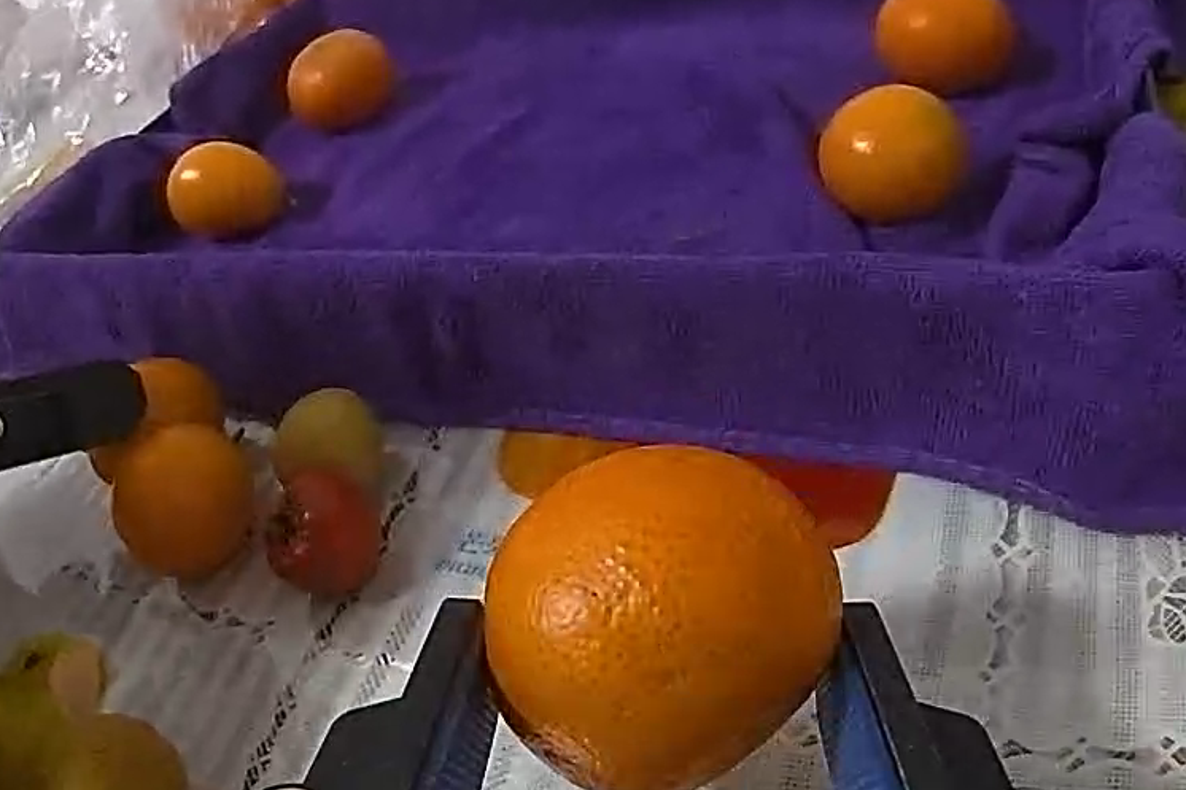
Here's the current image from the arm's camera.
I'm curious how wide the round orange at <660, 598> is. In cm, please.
About 4.1 cm.

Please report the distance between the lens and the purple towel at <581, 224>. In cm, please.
25.5 cm from the camera.

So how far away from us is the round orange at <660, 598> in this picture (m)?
It's about 0.098 m away.

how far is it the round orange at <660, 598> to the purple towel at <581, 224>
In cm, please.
It comes to 17.0 cm.

